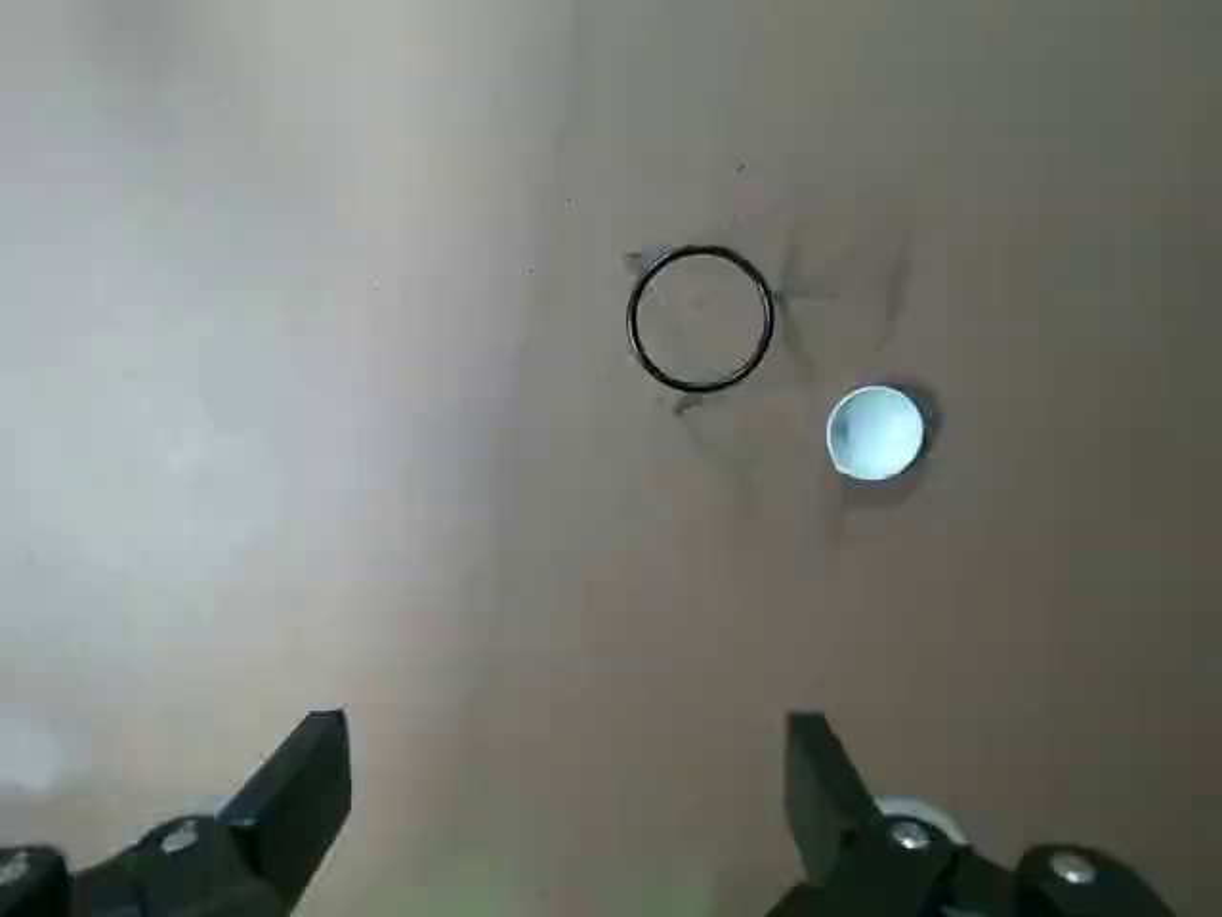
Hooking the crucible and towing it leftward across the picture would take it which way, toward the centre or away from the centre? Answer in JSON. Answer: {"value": "toward the centre"}
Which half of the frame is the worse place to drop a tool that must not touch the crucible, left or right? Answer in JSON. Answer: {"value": "right"}
